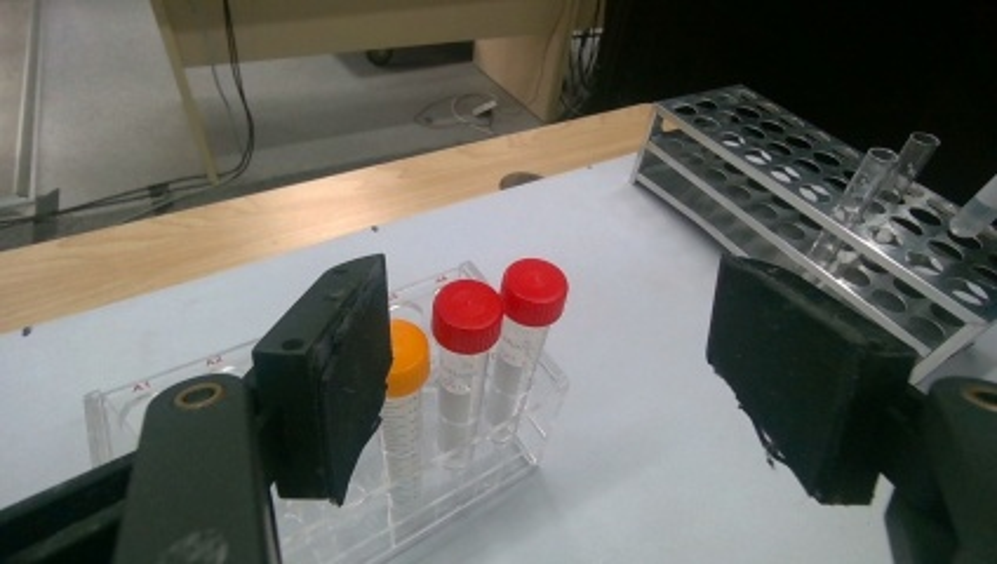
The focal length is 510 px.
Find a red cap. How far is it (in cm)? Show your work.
Location: (534, 283)
Edge pixels: (534, 259), (534, 325)
Size in pixels = 325 - 259 = 66 px
Real size ≈ 2.1 cm
Depth = focal length · real size / size in pixels = 510 · 2.1 / 66 = 16.2 cm
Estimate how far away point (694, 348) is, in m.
0.32
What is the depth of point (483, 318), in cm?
14.6
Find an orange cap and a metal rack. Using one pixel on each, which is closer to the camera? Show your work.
Orange cap: at (410, 344), depth ≈ 14.4 cm
Metal rack: at (739, 163), depth ≈ 34.4 cm
Depths: 14.4 < 34.4
Closer to the camera: orange cap
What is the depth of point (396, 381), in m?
0.14
